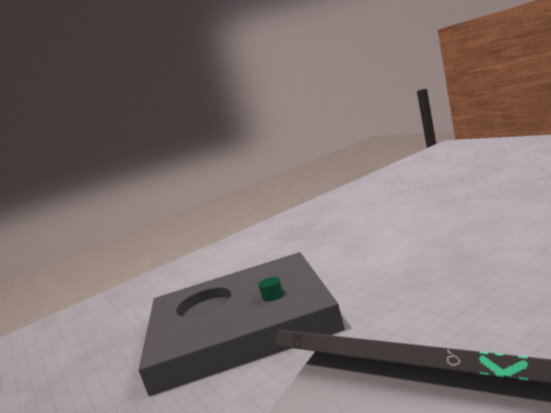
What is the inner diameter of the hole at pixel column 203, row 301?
4.2cm.

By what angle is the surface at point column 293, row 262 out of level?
0°.

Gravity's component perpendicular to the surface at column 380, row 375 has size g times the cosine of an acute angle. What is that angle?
0°.

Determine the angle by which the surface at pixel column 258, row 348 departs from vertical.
0°.

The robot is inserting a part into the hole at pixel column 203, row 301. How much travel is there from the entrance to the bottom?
0.8cm.

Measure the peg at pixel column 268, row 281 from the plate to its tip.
1.1cm.

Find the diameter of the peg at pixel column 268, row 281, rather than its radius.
1.5cm.

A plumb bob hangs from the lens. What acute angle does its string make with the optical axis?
76°.

